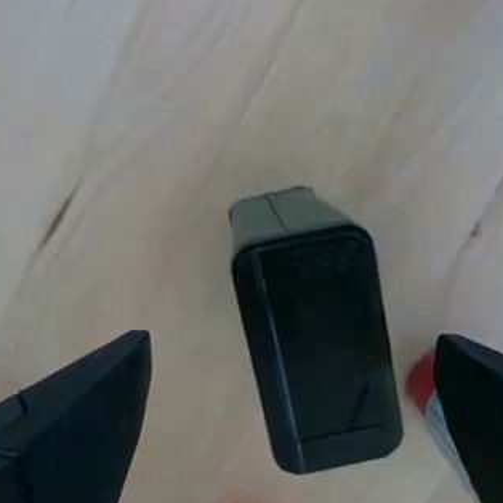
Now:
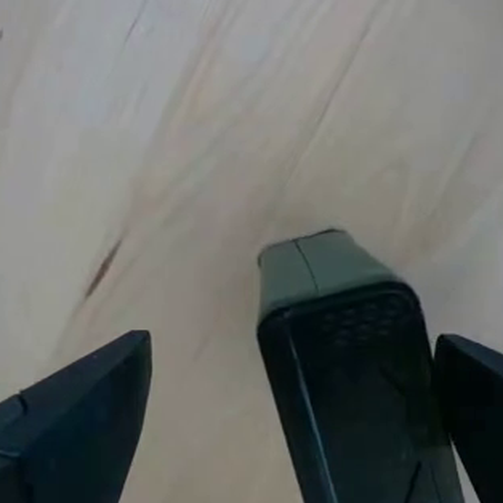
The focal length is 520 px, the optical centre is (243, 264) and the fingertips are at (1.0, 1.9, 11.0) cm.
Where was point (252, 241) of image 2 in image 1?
[201, 187]
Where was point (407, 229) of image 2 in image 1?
[346, 179]
